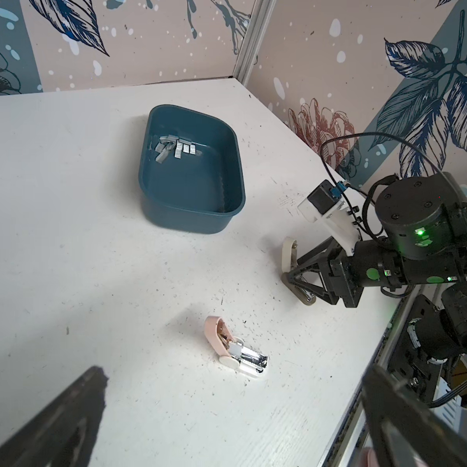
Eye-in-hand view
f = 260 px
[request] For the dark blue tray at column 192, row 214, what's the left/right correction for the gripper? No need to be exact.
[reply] left 2 inches
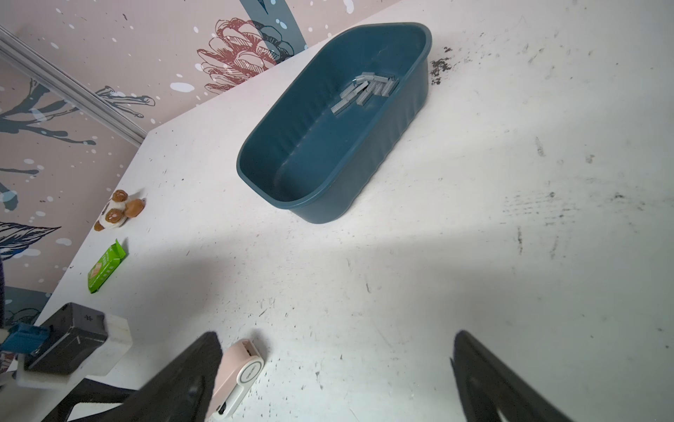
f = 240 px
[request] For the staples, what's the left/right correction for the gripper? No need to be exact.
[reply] right 2 inches
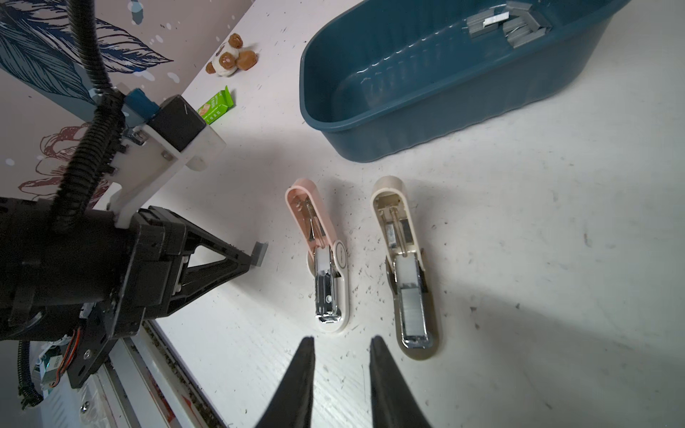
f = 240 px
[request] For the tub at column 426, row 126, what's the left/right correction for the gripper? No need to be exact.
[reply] right 3 inches
